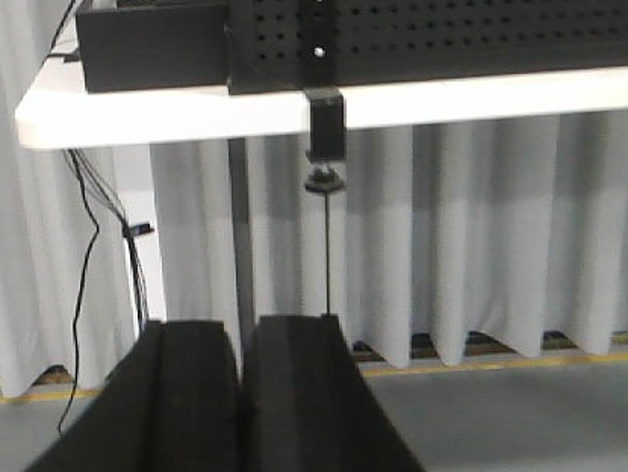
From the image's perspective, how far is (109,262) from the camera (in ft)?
4.98

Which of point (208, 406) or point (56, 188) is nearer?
point (208, 406)

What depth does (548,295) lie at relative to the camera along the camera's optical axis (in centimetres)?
168.0

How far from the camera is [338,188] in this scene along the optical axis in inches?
25.91

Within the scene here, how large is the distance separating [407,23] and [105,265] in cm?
105.0

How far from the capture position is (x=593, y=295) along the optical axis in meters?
1.64

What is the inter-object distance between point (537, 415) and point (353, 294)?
42.5 centimetres

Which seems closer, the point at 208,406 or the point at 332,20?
the point at 208,406

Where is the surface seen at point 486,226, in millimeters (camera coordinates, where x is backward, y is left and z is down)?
(-1595, -354, -22)

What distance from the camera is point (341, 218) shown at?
1.46m

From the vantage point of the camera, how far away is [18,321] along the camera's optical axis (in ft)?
4.89

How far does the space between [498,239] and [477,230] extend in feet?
0.20

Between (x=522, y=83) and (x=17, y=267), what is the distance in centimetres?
112.6

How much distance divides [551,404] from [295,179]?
2.273ft

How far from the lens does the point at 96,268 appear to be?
4.919 feet

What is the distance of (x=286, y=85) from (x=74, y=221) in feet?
2.96

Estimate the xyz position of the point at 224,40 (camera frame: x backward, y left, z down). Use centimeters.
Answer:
(-64.2, 7.8, -17.2)

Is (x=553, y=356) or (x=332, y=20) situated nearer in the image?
(x=332, y=20)

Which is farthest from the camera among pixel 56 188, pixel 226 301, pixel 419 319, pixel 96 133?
pixel 419 319

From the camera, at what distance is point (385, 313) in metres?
1.59

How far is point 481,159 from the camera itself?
4.923 ft

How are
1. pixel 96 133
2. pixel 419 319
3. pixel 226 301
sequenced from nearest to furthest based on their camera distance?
pixel 96 133
pixel 226 301
pixel 419 319

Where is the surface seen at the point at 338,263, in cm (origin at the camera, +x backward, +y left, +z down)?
(-150.2, -4.7, 5.5)
